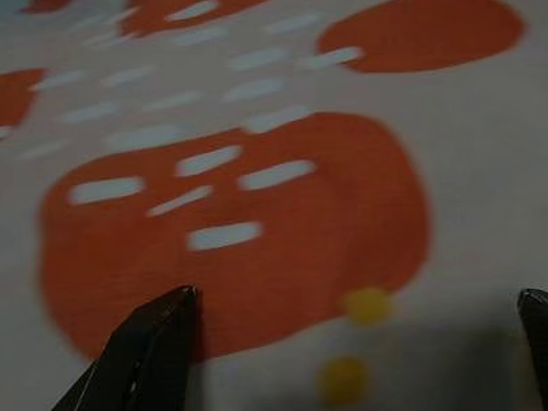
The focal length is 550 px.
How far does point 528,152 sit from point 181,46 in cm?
11.3

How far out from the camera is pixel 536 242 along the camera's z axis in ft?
0.38

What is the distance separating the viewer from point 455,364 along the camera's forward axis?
0.10 metres

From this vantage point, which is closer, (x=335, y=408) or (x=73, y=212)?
(x=335, y=408)

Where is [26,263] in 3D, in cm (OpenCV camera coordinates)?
(-5.5, 1.3, 12.5)

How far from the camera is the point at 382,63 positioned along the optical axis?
0.15 metres

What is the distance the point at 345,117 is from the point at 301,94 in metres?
0.02

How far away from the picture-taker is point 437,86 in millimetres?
145

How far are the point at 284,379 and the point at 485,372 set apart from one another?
0.04m

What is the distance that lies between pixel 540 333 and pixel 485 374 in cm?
1.4

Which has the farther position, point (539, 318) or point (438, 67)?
point (438, 67)

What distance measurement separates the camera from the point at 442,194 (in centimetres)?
12.3

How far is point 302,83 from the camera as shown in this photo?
0.15 meters

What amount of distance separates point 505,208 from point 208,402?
0.252ft

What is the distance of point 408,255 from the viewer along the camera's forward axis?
0.379 feet

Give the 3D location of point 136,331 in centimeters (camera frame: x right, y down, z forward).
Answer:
(-2.2, 2.0, 8.7)

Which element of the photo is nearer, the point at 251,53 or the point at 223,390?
the point at 223,390

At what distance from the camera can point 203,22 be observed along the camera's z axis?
0.19 m

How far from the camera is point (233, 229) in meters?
0.12

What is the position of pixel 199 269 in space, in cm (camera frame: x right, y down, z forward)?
(-1.6, 1.4, 11.9)

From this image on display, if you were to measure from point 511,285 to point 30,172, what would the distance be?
123 millimetres
